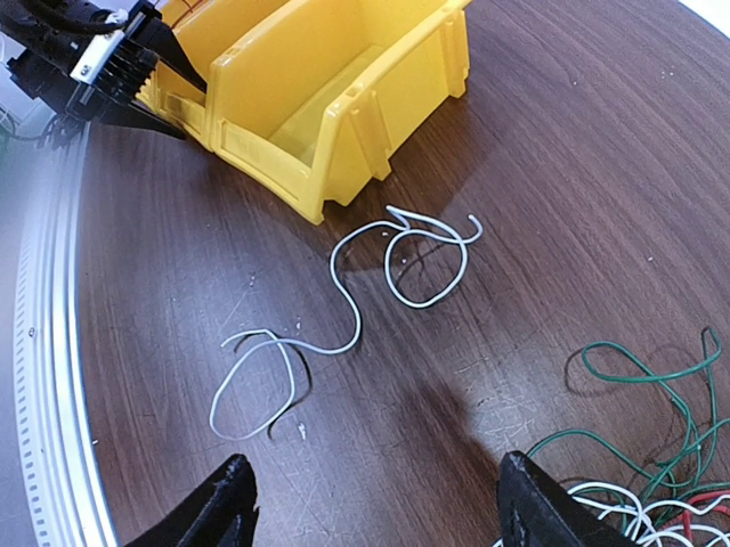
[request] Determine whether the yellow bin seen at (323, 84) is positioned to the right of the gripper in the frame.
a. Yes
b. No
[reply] b
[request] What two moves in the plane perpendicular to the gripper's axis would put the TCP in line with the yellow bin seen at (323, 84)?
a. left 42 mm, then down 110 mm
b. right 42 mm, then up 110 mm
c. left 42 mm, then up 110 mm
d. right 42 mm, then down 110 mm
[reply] c
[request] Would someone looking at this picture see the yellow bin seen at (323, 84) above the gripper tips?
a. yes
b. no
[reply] a
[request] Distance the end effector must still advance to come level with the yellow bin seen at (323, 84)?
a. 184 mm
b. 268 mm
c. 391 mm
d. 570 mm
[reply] b
